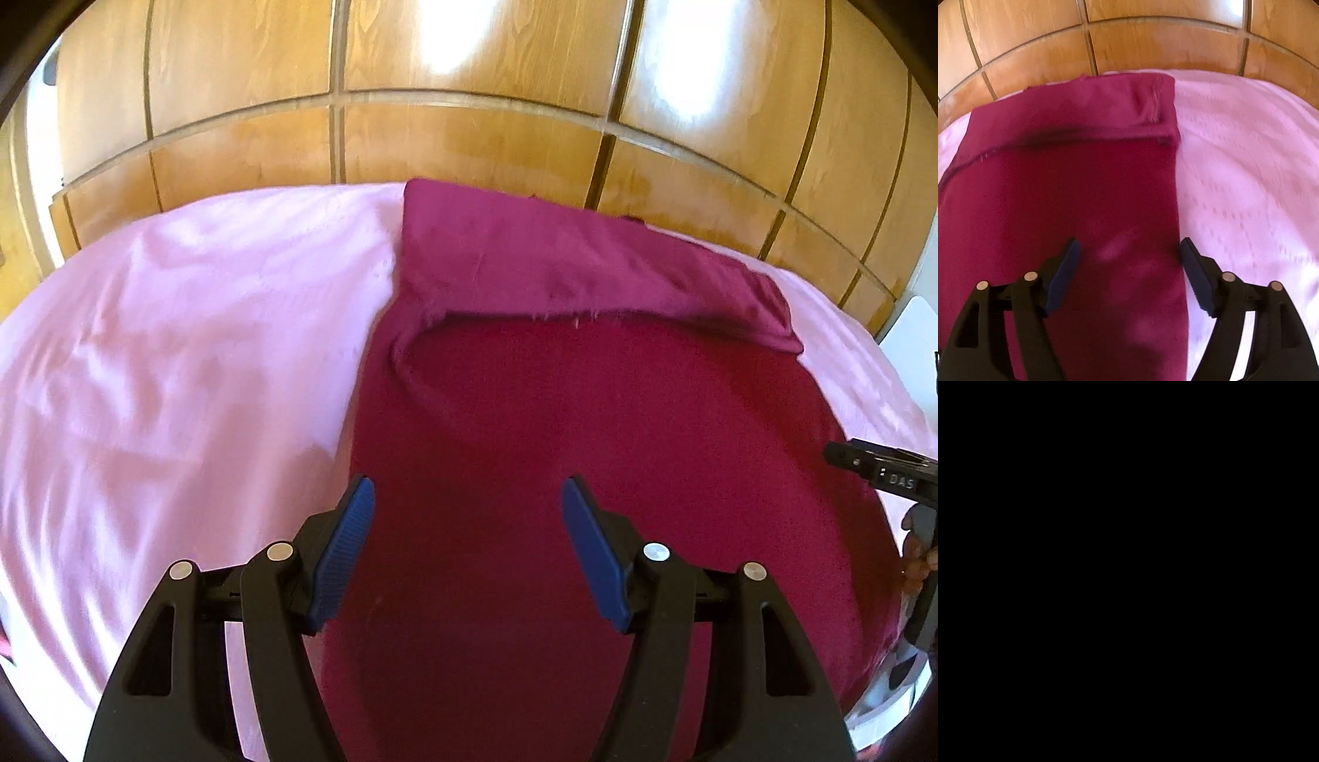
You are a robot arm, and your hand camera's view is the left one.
(1) How far away does the wooden panelled wall @ (470, 87) sit from the point where this was shot? Measure in mm. Number only.
Solution: 357
(2) How far away does the pink sheet @ (176, 362) sit from the point where this was shot? Measure in mm. Number only.
Solution: 180
(3) How far away does pixel (351, 163) sit from the point where this was shot? Measure in mm. Number only.
Solution: 434
